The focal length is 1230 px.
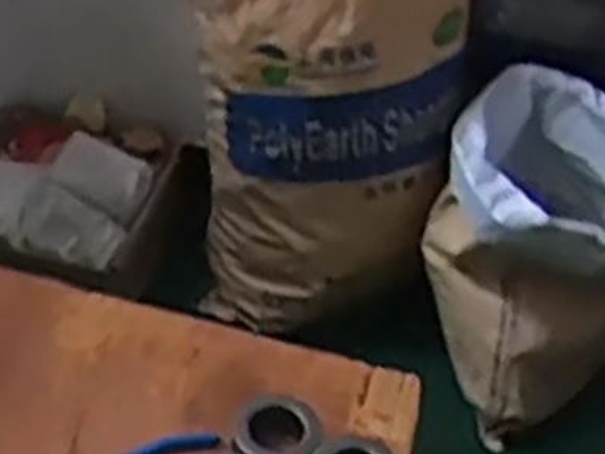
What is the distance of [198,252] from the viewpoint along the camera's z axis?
185.7cm

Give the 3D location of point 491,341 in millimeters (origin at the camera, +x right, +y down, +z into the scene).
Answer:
(257, 157, 1687)

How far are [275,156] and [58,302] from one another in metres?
0.657

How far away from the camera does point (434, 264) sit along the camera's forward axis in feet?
5.598

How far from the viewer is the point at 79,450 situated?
957 mm

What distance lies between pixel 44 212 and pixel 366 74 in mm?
524

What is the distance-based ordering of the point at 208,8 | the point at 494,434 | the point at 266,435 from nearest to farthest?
the point at 266,435, the point at 208,8, the point at 494,434

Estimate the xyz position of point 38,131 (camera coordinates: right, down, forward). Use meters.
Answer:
(-0.417, -0.151, 1.933)

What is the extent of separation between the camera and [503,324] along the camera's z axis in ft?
5.496

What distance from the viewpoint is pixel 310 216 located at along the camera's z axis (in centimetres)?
166.2

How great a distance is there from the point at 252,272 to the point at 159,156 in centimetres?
22.4

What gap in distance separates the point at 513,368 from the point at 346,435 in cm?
80.1

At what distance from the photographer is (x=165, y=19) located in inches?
68.50

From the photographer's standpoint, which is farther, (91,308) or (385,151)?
(385,151)

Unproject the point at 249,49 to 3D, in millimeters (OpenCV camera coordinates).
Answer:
(-65, -215, 1500)

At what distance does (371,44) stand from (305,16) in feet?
0.303

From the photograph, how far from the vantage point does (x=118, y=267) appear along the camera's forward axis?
176.0 cm

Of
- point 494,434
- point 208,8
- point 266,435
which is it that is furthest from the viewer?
point 494,434

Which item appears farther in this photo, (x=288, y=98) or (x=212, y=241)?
(x=212, y=241)

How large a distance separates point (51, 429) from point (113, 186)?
2.793 ft

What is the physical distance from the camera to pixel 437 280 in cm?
170.7

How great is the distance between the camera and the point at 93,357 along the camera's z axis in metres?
0.999

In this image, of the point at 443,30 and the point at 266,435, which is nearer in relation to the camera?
the point at 266,435
